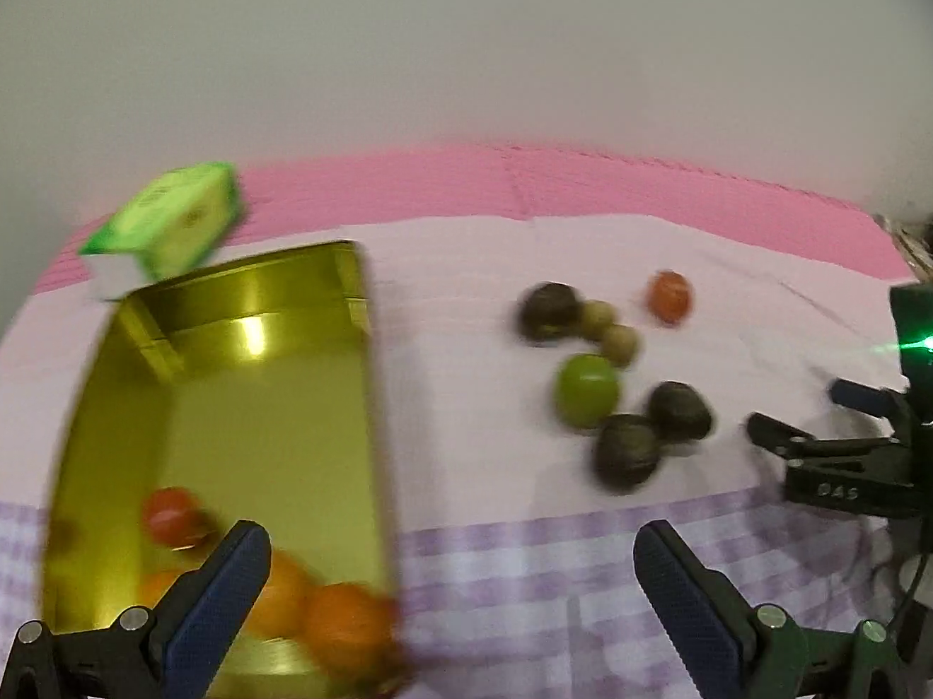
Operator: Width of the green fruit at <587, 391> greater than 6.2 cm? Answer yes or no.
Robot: no
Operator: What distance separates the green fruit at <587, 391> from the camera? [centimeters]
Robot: 20.4
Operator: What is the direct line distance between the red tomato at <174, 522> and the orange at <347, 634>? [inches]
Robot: 4.0
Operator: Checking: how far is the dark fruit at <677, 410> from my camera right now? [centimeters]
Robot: 20.2
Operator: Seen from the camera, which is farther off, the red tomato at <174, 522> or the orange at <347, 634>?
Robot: red tomato
